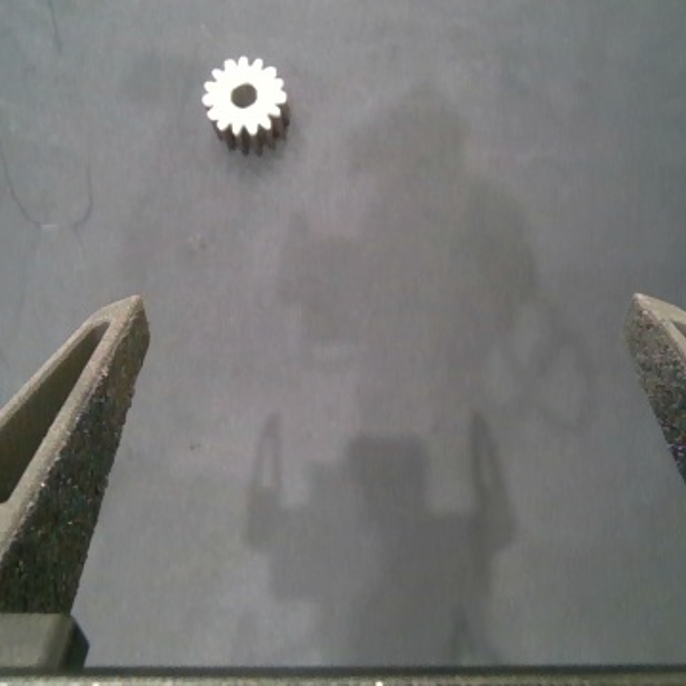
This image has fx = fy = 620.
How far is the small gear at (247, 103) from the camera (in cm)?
30.7
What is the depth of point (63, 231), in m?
0.338
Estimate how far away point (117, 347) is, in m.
0.109
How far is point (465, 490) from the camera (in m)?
0.312
